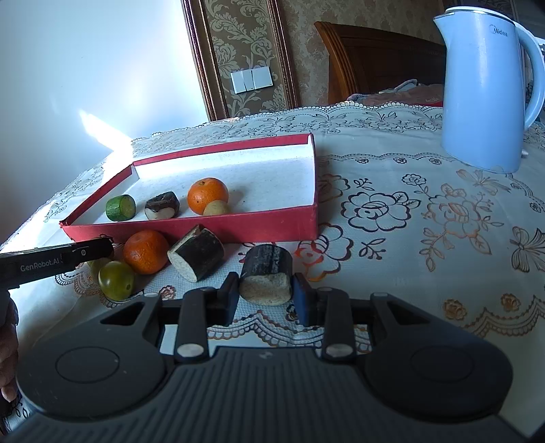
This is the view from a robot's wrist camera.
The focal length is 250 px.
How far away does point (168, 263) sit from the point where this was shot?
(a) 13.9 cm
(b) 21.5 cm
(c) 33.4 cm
b
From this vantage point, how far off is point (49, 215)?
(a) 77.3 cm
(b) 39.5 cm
b
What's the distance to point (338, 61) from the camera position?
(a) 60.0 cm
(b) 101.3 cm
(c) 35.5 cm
b
